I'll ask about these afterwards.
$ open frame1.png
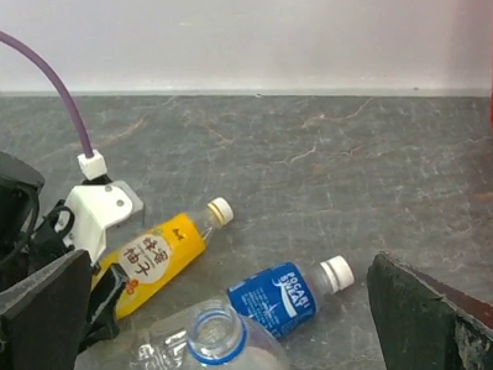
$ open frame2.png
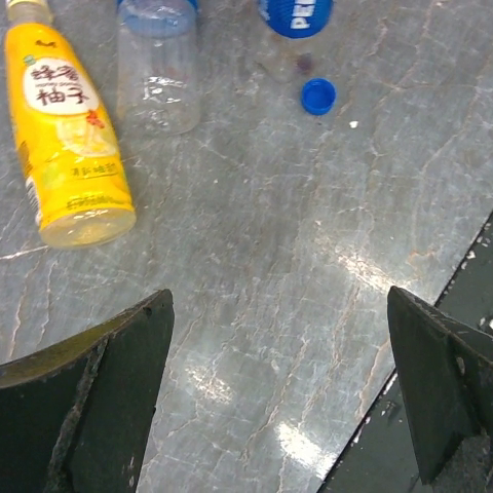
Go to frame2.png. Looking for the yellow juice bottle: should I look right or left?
left
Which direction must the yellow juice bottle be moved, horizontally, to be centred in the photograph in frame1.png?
right
